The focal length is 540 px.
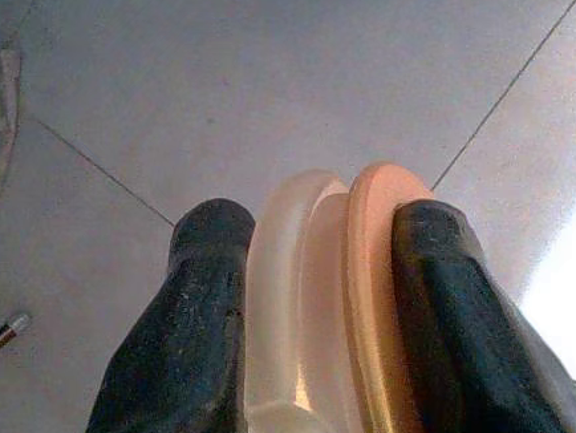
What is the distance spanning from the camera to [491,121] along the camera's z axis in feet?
2.058

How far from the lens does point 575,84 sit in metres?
0.609

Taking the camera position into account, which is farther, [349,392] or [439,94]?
[439,94]

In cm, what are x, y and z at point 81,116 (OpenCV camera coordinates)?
(-28.6, -13.9, 73.7)

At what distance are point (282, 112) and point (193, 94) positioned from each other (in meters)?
0.122

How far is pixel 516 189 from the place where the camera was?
2.050ft

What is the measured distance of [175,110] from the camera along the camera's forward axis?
0.704 m

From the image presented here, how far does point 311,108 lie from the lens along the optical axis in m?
0.665

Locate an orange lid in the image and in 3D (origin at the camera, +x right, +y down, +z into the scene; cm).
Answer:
(374, 328), at (1.2, 1.5, 7.3)

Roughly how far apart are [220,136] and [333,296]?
2.051 ft

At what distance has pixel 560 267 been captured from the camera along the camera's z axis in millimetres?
617

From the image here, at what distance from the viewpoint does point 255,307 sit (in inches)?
3.15

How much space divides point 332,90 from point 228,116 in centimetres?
13.5

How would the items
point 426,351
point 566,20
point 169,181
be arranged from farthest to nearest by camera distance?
point 169,181
point 566,20
point 426,351

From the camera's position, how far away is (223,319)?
0.066m

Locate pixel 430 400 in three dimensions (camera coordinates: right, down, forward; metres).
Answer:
(0.017, 0.022, 0.066)

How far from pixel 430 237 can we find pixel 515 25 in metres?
0.631

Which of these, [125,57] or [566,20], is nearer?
[566,20]
